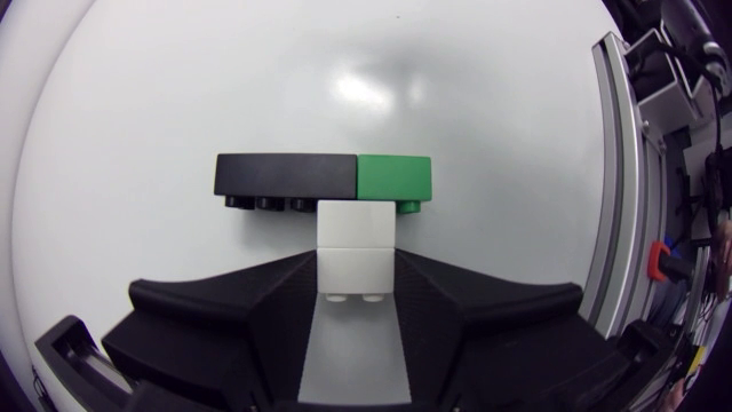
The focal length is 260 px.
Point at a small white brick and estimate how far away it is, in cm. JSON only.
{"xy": [357, 223], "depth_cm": 10.5}
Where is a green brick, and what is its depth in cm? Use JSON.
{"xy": [395, 176], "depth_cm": 10.8}
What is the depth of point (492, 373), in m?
0.029
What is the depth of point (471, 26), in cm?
15.8
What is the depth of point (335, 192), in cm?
10.9
